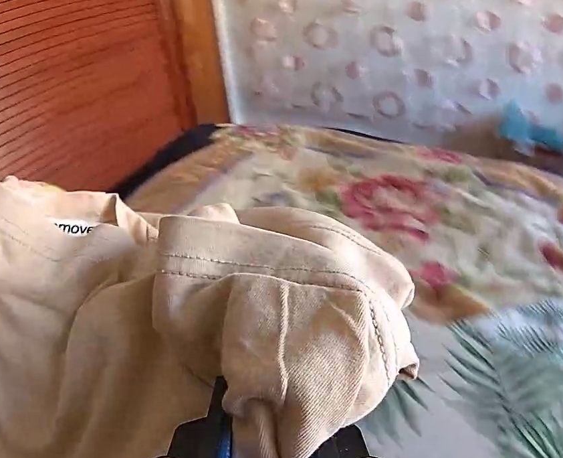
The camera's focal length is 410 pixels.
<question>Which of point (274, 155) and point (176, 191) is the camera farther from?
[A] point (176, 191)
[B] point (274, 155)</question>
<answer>B</answer>
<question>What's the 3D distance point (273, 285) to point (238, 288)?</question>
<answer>9 mm</answer>
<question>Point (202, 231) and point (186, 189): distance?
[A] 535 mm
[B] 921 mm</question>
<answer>B</answer>
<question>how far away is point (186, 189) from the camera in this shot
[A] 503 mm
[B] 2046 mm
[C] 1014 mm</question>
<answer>C</answer>
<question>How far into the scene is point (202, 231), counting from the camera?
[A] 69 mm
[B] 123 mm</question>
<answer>B</answer>
